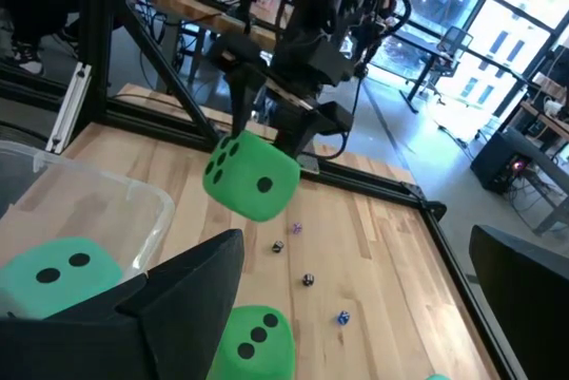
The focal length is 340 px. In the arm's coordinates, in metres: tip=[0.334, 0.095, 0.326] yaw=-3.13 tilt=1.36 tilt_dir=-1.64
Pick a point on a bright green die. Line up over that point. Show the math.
Bright green die: at (66, 269)
Where the gripper would land: below the picture
Gap right in the picture ≈ -0.186 m
Gap up in the picture ≈ 0.140 m
Picture right, in the arm's axes = (cos(yaw), sin(yaw)) = (cos(-3.13), sin(-3.13)) = (-1.000, -0.012)
Picture up, in the arm's axes = (-sin(yaw), cos(yaw)) = (0.012, -1.000)
Move = gap right × picture right + gap up × picture up = -0.186 × (-1.000, -0.012) + 0.140 × (0.012, -1.000) = (0.188, -0.138) m
Target = tip + move = (0.334, 0.095) + (0.188, -0.138) = (0.522, -0.043) m
Distance to move = √(0.188² + (-0.138)²) = 0.233 m
Lined up before moving (within 0.02 m)? 0.233 ≥ 0.02, so no
